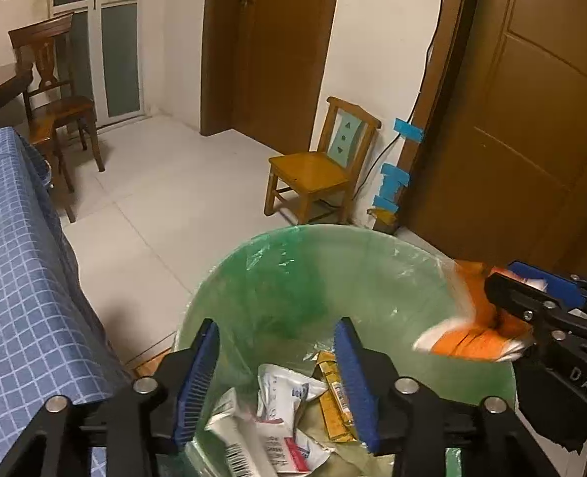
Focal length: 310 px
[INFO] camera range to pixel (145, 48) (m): 1.67
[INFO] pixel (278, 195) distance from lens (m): 1.25
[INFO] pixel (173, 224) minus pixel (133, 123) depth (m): -0.72
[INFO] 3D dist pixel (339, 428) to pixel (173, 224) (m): 1.14
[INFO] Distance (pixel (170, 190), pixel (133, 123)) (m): 1.00
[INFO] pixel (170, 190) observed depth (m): 1.39
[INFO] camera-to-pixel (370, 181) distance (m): 1.19
